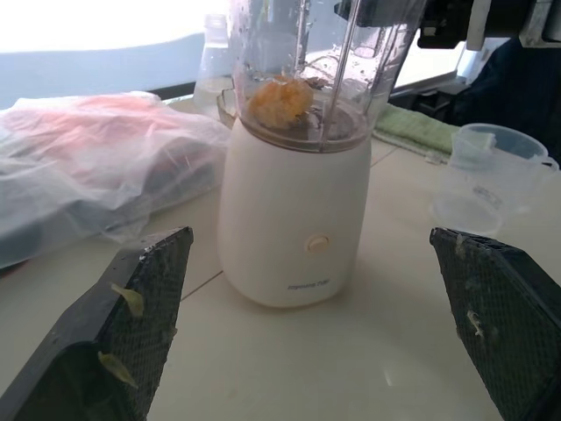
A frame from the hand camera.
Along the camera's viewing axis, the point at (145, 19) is 69 centimeters out.
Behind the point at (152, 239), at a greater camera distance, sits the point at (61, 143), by 29 centimeters.
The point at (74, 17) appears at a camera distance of 61 centimeters.
